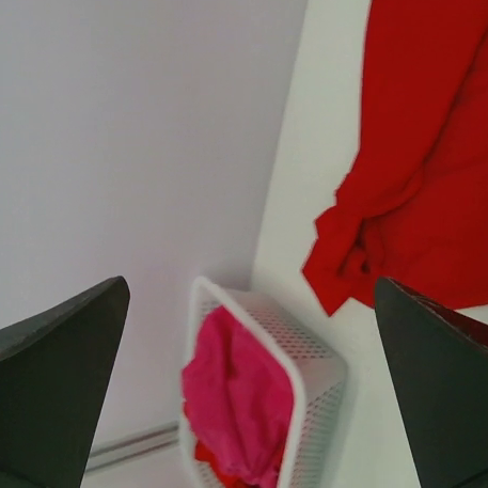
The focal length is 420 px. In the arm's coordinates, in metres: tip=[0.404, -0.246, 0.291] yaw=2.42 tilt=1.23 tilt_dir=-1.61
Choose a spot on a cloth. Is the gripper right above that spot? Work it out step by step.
Cloth: pixel (443, 168)
Going straight down, the gripper lands: right of the image
Error right in the image ≈ -0.113 m
Error up in the image ≈ 0.063 m
Image right, in the arm's axes = (cos(yaw), sin(yaw)) = (cos(2.42), sin(2.42)) = (-0.751, 0.661)
Image up, in the arm's axes = (-sin(yaw), cos(yaw)) = (-0.661, -0.751)
Move = error right × image right + error up × image up = -0.113 × (-0.751, 0.661) + 0.063 × (-0.661, -0.751) = (0.043, -0.122) m
New position = tip + move = (0.404, -0.246) + (0.043, -0.122) = (0.447, -0.368) m
Length of the move = √(0.043² + (-0.122)²) = 0.129 m
Lined up (within 0.02 m)? 0.129 ≥ 0.02, so no
